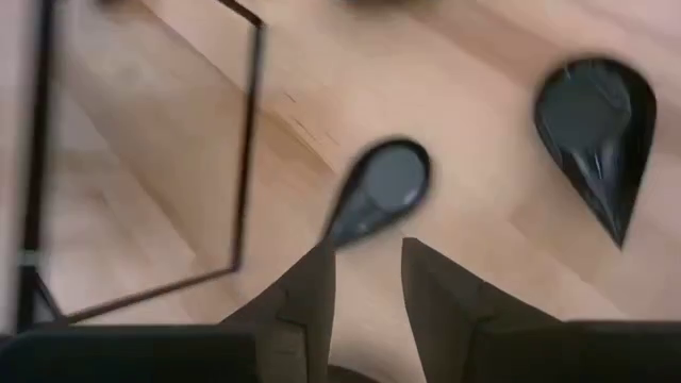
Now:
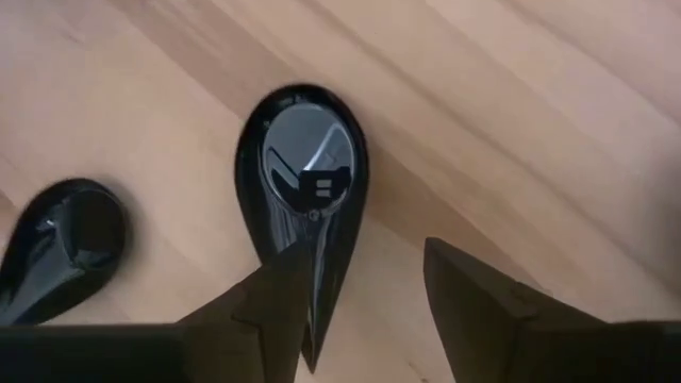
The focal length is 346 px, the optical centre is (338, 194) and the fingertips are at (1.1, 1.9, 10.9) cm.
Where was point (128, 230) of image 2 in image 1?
[430, 176]
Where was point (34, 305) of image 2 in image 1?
[346, 233]
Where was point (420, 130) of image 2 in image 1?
out of view
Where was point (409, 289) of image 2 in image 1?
out of view
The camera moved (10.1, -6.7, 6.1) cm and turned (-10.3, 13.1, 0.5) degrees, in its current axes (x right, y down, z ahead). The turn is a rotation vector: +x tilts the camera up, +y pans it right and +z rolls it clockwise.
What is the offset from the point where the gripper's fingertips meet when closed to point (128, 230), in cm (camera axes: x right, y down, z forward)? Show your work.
In image 1: (430, 176)
Lens distortion: small
Without the rotation = (430, 176) rotated by (10.3, -13.1, -0.5) degrees = (349, 113)
Parallax in x = 349 − 128 = 221 px
Pixels from centre = 349 − 338 = 11 px
Depth = (focal length × move right − pixels from centre × move ahead) ÷ parallax = (346 × 10.1 − 11 × 6.1) ÷ 221 = (3494.6 − 67.1) ÷ 221 = 3427.5 ÷ 221 = 15.5 cm
Right of the camera = (x − centre x) × depth ÷ focal length = (128 − 338) × 15.5 ÷ 346 = -9.4 cm
Down from the camera = (y − centre y) × depth ÷ focal length = (230 − 194) × 15.5 ÷ 346 = 1.6 cm
Offset = (right, down, depth) − fingertips = (-9.4, 1.6, 15.5) − (1.1, 1.9, 10.9) = (-10.5, -0.3, 4.6) cm
Between the fingers? no
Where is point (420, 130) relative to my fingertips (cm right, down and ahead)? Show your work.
In image 1: out of view, so can't triangulate
Depth ≈ 12.6 cm
Right of the camera = (x − centre x) × depth ÷ focal length = (420 − 338) × 12.6 ÷ 346 = 3.0 cm
Down from the camera = (y − centre y) × depth ÷ focal length = (130 − 194) × 12.6 ÷ 346 = -2.3 cm
Offset = (right, down, depth) − fingertips = (3.0, -2.3, 12.6) − (1.1, 1.9, 10.9) = (1.9, -4.2, 1.7) cm
Between the fingers? no
